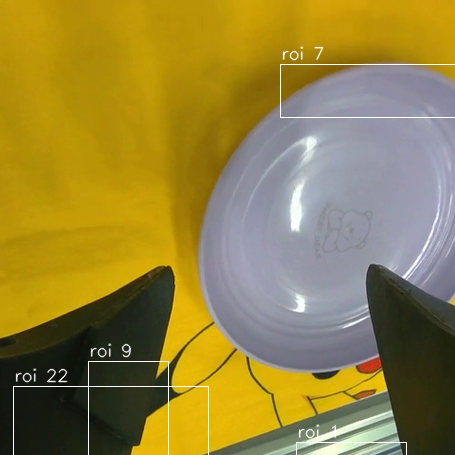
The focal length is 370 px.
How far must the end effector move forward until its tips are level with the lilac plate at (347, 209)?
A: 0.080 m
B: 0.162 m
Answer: A
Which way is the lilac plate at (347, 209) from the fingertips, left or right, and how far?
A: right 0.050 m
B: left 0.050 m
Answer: A
